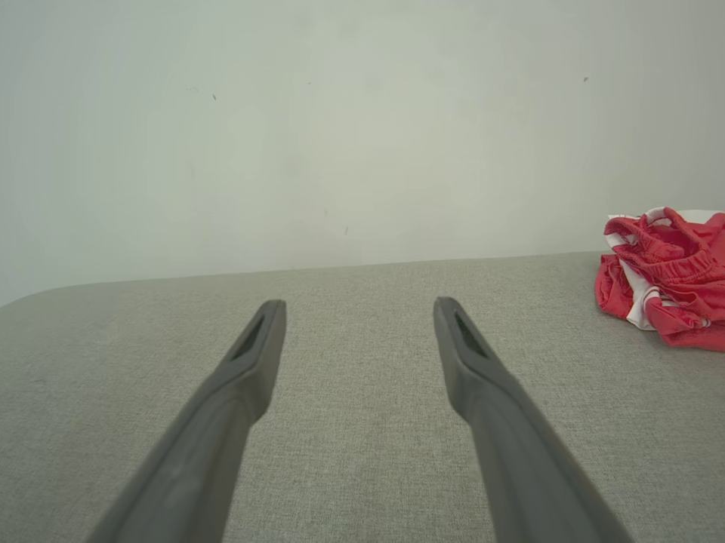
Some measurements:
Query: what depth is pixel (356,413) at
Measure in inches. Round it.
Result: approx. 10 in
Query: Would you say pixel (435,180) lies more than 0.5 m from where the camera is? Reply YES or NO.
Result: YES
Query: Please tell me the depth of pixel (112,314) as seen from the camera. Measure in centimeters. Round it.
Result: approx. 46 cm
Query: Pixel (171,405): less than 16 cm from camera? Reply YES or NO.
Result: NO
